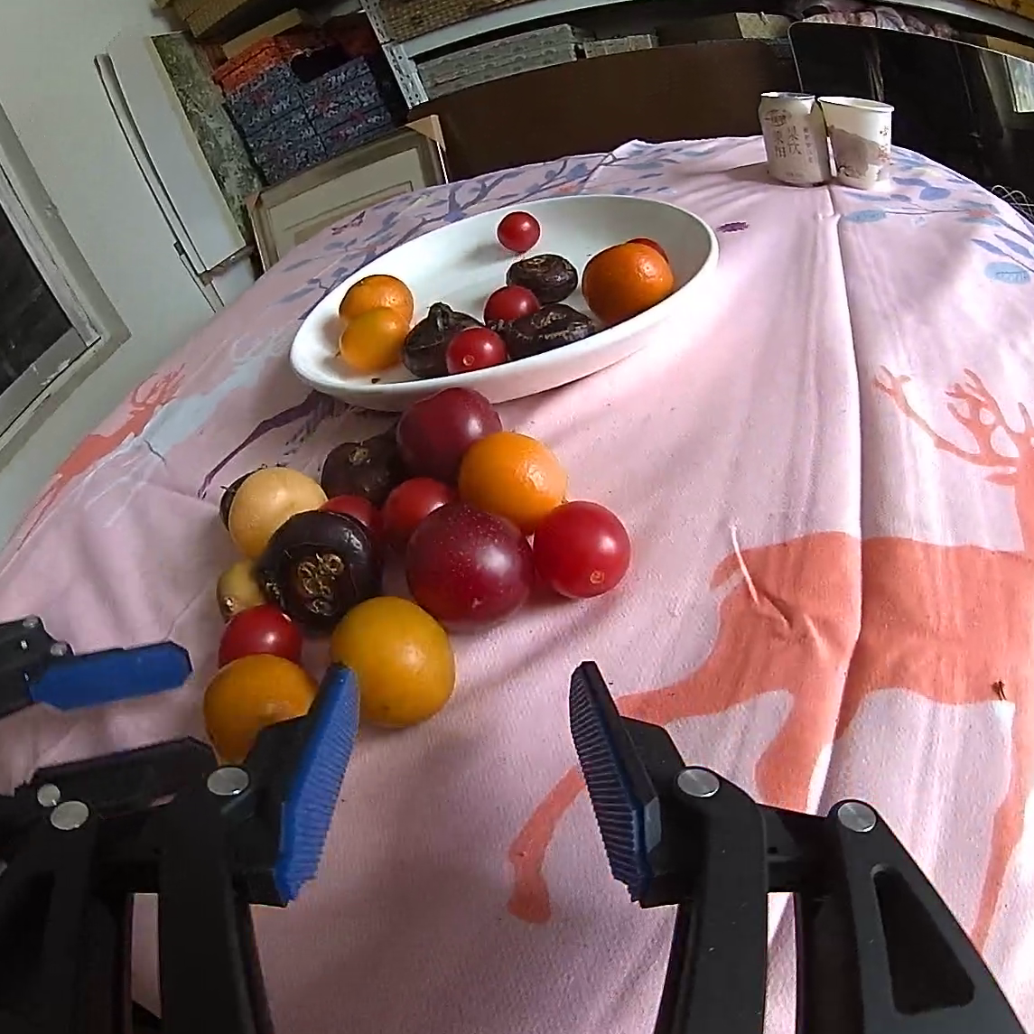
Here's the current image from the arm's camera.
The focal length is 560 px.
- Which side of the image should the dark round fruit @ 319,566 move toward to become horizontally centred?
1) left
2) right
- 2
- To put the dark round fruit @ 319,566 where the red tomato @ 580,542 is, should it go right or left in the photo?
1) right
2) left
- 1
- As the image shows it, is the paper cup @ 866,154 left or right of the dark round fruit @ 319,566?
1) right
2) left
- 1
- camera frame: the location of the red tomato @ 580,542 relative to the white plate @ 454,265, as left/right, up/down, forward/back distances?
1) left 4.2 cm, then down 20.4 cm, then back 22.4 cm
2) right 4.2 cm, then up 20.4 cm, then back 22.4 cm
3) right 4.2 cm, then down 20.4 cm, then back 22.4 cm
4) left 4.2 cm, then up 20.4 cm, then back 22.4 cm
- 3
- Is the dark round fruit @ 319,566 a place that the white plate @ 454,265 reaches by moving closer to the camera or farther from the camera?
1) farther
2) closer
- 2
